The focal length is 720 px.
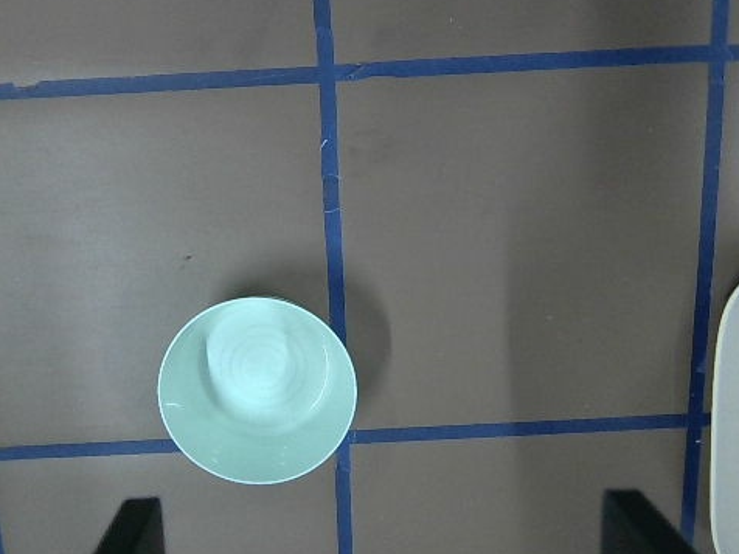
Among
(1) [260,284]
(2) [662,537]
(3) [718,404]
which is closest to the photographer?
(2) [662,537]

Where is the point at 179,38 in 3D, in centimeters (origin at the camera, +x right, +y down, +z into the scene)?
(-11.3, -14.3, 42.0)

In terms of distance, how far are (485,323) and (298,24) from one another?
0.727 ft

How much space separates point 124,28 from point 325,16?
119mm

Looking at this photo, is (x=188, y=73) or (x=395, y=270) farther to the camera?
(x=395, y=270)

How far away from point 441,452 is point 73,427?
0.248m

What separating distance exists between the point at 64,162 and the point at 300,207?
0.148m

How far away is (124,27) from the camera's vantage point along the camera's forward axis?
0.417 m

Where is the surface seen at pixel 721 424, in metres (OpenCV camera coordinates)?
(0.232, 0.097, 0.496)

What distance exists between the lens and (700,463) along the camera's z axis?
1.673ft

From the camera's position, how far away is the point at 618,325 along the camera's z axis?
1.580 ft

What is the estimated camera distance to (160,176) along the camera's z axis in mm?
439

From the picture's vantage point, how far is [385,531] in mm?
509

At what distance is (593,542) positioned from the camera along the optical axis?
52.0 cm

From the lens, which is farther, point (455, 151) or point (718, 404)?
point (718, 404)

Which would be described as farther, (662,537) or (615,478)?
(615,478)

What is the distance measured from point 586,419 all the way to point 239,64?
0.323 meters

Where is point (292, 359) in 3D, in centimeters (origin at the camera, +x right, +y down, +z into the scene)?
(-5.0, 5.4, 47.3)

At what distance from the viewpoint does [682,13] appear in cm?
43.6

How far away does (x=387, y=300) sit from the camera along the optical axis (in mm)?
468

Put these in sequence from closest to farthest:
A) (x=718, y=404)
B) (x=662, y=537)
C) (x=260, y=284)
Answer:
(x=662, y=537), (x=260, y=284), (x=718, y=404)

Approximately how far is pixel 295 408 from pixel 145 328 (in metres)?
0.112

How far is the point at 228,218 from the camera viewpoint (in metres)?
0.449
